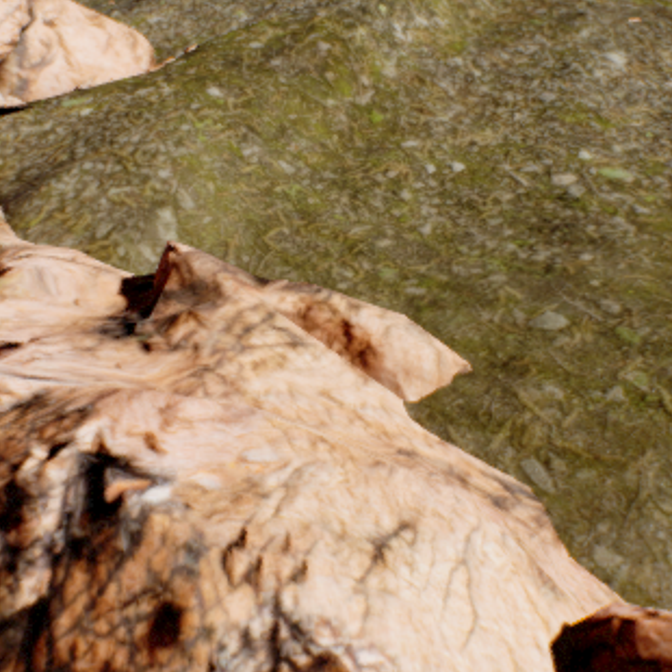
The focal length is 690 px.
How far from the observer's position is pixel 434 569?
11.4 meters

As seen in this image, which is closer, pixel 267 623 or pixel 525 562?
pixel 267 623

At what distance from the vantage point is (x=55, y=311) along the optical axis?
23562 mm

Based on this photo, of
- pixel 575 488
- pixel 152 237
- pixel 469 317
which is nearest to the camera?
pixel 575 488

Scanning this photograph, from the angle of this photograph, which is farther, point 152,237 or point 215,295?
point 152,237

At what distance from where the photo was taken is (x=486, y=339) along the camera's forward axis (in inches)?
973

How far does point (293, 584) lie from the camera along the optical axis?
10.1 m

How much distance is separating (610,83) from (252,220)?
91.5ft

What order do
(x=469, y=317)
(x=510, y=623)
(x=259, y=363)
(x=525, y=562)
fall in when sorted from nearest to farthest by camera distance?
(x=510, y=623), (x=525, y=562), (x=259, y=363), (x=469, y=317)

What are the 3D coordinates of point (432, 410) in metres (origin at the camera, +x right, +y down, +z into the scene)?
(2.94, 2.13, 21.60)

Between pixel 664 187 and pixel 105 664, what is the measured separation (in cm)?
3288

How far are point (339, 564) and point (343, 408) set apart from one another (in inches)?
343

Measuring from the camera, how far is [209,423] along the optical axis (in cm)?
1277

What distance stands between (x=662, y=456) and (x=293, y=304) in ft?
38.7

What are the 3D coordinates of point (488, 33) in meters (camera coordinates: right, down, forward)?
(11.81, -23.50, 50.87)

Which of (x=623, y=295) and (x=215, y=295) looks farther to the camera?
(x=623, y=295)

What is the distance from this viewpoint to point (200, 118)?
36.0 m

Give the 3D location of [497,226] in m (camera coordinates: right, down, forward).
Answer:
(7.58, -5.29, 32.10)

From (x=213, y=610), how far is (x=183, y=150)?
27.7 meters

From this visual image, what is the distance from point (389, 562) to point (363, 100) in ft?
116

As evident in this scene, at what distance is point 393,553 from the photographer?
11.2 metres

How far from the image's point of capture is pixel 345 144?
3839cm

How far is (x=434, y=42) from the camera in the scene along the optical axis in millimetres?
48106
